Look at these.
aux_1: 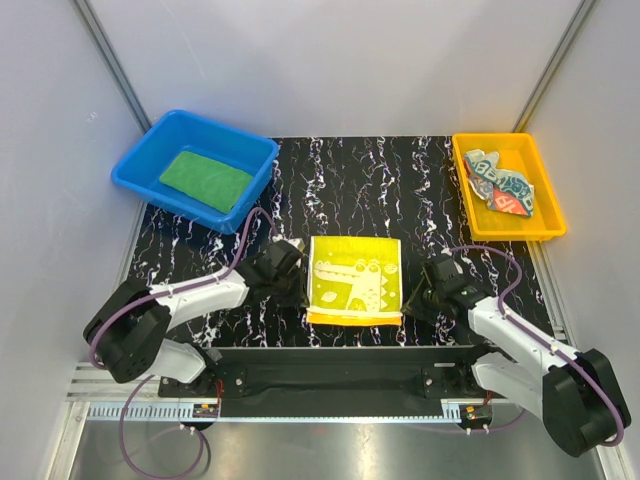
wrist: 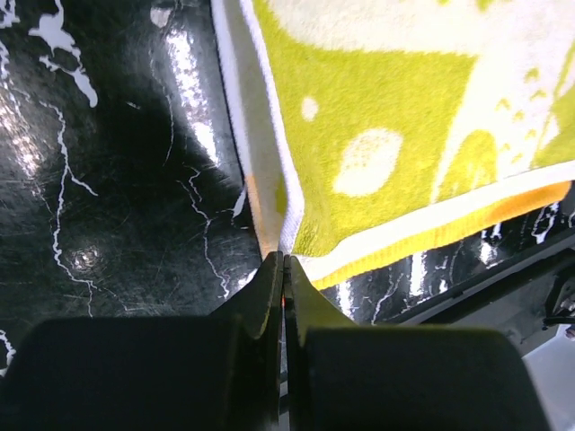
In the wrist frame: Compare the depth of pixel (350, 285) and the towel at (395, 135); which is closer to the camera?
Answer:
Of the two, pixel (350, 285) and the towel at (395, 135), the one nearest the camera is the towel at (395, 135).
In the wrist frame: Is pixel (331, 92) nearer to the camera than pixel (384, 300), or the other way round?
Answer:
Comparing how far pixel (384, 300) and pixel (331, 92) are from the camera, the nearer is pixel (331, 92).
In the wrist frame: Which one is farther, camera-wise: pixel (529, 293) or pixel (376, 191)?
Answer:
As for pixel (529, 293) and pixel (376, 191), the farther away is pixel (529, 293).
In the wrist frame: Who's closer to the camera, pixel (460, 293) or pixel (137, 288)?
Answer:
Comparing pixel (460, 293) with pixel (137, 288), the nearer to the camera is pixel (137, 288).
